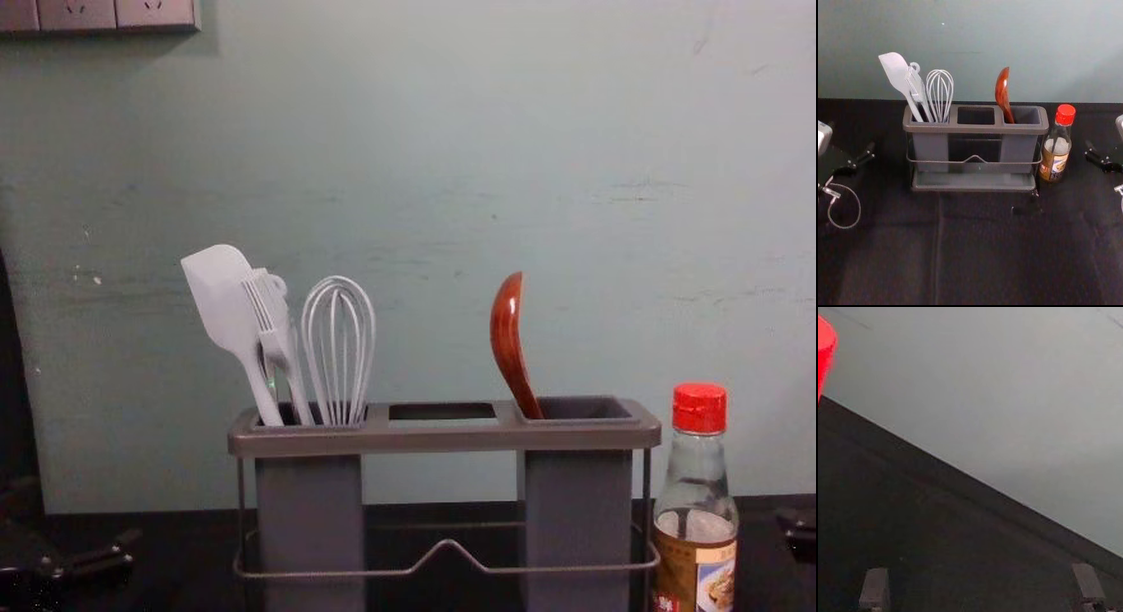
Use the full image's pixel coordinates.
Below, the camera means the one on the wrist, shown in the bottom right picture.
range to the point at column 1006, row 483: 76 centimeters.
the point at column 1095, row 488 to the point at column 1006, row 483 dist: 14 centimeters.
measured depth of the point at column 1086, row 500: 75 centimeters.
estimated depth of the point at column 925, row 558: 31 centimeters.
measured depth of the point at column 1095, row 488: 74 centimeters.
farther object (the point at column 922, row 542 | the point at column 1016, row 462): The point at column 1016, row 462.
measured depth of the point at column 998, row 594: 32 centimeters.
